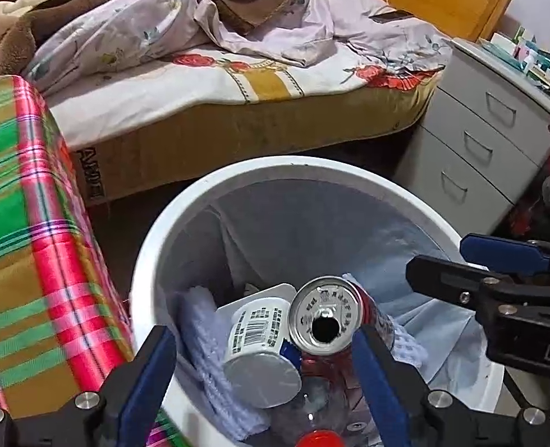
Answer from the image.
Check whether the camera can see an unmade bed.
yes

which one closer to camera, the point at (x=484, y=149) or the point at (x=72, y=229)?
the point at (x=72, y=229)

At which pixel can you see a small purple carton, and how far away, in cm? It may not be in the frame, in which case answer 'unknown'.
unknown

